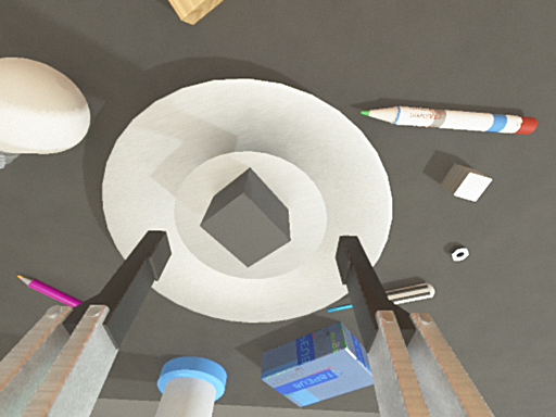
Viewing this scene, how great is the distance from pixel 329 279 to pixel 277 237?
100 millimetres

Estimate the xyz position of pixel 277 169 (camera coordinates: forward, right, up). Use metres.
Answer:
(0.201, 0.000, 0.030)

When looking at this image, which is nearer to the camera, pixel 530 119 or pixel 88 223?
pixel 530 119

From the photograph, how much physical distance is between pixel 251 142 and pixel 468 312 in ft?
1.02

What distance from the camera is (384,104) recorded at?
0.590ft

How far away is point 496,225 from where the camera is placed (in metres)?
0.23

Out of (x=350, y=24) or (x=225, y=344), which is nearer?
(x=350, y=24)

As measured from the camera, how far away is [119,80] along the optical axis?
6.79 inches

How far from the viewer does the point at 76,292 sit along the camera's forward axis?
0.911ft

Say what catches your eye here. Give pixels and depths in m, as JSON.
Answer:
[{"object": "nut", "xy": [458, 252], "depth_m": 0.248}, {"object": "screwdriver", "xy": [402, 294], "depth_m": 0.262}, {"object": "cube", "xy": [465, 181], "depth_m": 0.189}, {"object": "block", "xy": [248, 218], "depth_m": 0.172}, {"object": "plate", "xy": [215, 151], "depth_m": 0.192}, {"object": "bulb", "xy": [38, 110], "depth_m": 0.138}]

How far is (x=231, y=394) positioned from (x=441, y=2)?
50.5cm

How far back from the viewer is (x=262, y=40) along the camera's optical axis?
0.527ft

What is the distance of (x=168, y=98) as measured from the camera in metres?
0.16

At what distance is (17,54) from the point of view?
6.49 inches

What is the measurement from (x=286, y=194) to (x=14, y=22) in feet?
0.67

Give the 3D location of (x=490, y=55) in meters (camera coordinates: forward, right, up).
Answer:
(0.165, 0.138, 0.099)

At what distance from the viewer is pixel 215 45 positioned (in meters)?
0.16
